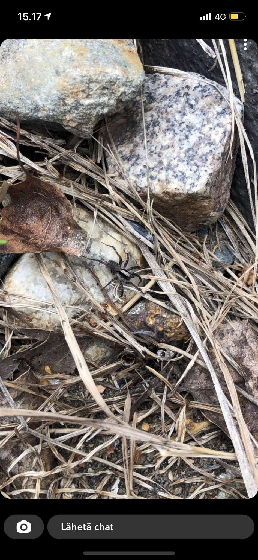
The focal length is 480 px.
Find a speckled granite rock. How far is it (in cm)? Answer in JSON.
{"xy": [179, 148], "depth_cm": 21.1}
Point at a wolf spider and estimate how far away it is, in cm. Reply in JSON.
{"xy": [119, 270], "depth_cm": 20.7}
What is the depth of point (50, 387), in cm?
20.0
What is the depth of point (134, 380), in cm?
20.3
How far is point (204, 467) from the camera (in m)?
0.197
